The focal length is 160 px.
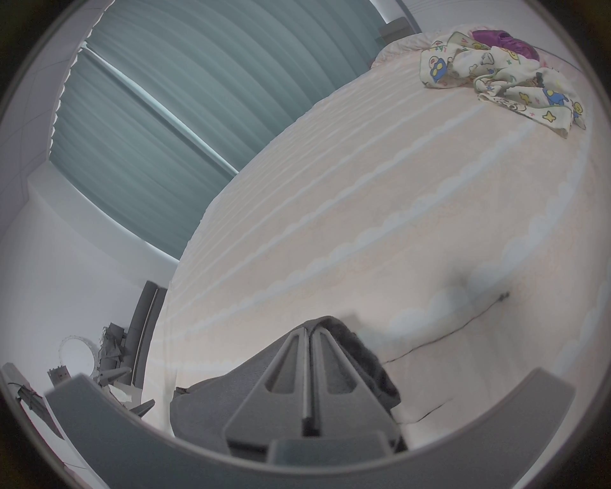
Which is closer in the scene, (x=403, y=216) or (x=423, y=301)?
(x=423, y=301)

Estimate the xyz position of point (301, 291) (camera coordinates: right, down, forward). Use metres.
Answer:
(-0.004, 0.044, 0.152)

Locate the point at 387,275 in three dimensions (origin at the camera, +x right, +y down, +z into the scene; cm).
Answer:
(5.9, 2.2, 10.9)

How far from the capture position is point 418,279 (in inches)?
3.70

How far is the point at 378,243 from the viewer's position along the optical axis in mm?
127

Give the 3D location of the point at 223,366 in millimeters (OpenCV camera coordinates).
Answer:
(-98, 147, 159)

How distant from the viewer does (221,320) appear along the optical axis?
213 millimetres

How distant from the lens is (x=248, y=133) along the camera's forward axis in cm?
109.8

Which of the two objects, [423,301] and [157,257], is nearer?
[423,301]

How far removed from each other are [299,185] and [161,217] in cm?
197.0

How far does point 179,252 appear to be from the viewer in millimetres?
1829

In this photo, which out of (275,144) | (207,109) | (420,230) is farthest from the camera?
(207,109)

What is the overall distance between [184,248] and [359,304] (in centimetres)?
229.5

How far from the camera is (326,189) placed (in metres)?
0.215

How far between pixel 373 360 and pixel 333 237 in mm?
112

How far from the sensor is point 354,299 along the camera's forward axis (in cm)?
11.6

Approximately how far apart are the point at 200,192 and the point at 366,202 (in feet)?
5.467

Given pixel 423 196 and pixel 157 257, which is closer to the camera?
pixel 423 196

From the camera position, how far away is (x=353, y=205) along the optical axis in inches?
6.60

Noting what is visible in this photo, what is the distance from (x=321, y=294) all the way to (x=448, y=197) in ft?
0.434

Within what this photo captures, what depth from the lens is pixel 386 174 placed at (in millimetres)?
159

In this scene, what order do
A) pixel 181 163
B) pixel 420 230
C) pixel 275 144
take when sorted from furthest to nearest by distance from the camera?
pixel 181 163 > pixel 275 144 > pixel 420 230

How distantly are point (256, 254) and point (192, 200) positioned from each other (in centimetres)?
162.1
